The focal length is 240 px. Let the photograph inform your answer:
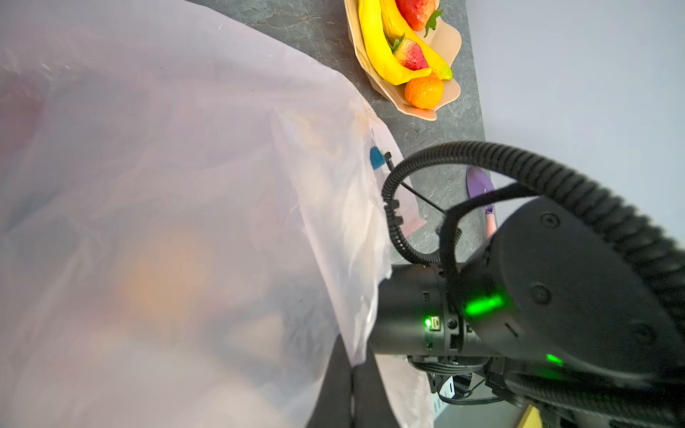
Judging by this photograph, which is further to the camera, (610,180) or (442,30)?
(610,180)

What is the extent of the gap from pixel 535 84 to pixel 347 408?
71.5 cm

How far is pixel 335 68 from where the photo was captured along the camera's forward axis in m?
0.36

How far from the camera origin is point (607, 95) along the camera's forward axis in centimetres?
46.9

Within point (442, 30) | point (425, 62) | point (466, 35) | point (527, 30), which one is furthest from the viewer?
point (466, 35)

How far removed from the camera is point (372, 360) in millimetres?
78

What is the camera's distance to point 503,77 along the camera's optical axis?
579mm

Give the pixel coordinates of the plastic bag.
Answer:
(166, 222)

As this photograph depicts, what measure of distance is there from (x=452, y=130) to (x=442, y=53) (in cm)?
15.1

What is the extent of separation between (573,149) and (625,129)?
77mm

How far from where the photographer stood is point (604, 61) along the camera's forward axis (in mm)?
462

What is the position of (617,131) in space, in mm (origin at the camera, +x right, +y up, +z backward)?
(536, 146, -470)

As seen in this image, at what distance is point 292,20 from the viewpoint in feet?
1.05

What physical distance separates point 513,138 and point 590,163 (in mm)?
153

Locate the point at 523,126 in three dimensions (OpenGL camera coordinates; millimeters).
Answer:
(427, 189, -571)

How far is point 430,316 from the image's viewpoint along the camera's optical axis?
0.13 m

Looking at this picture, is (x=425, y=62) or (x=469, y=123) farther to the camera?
(x=469, y=123)

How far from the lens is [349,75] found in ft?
1.22
